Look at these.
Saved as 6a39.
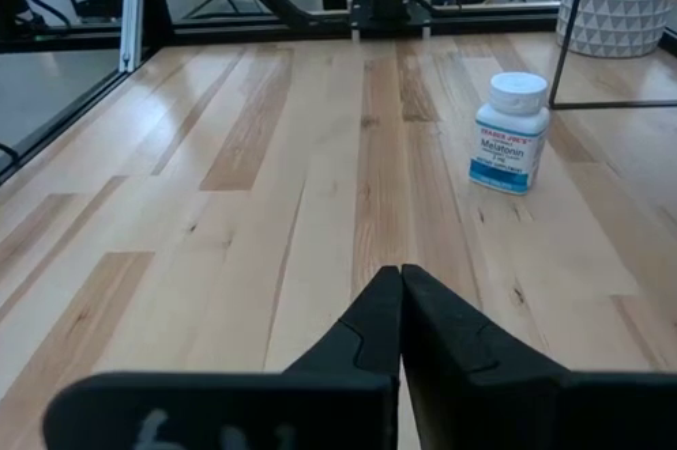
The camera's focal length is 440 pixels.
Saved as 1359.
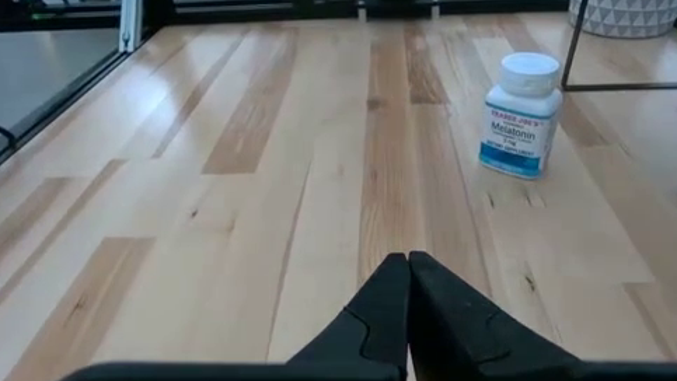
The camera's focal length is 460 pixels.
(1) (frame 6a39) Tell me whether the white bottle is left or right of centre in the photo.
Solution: right
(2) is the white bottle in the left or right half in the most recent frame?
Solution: right
